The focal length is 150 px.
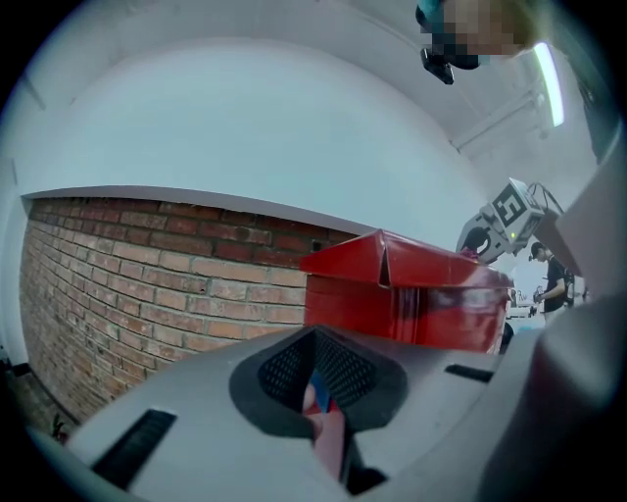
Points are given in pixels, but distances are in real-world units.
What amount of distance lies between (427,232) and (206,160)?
75.5cm

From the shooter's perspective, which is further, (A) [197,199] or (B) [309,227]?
(B) [309,227]

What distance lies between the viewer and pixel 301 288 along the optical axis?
46.2 centimetres

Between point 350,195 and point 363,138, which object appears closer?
point 350,195

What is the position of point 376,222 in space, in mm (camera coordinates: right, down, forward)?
(188, -85, 412)

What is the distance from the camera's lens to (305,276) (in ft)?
1.544

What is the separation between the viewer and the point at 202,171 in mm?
278

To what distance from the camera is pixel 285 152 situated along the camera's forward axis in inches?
13.71

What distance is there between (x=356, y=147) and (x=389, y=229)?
0.300m

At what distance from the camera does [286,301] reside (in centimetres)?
43.8

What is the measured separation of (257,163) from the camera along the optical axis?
322 millimetres

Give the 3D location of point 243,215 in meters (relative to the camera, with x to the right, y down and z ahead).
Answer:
(-0.222, -0.114, 0.438)

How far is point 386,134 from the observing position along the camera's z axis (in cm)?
51.1

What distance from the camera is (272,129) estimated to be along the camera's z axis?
0.342m

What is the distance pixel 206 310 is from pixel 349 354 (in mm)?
450

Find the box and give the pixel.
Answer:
[412, 294]

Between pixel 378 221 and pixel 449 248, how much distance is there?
461mm

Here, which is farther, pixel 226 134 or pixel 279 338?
pixel 226 134
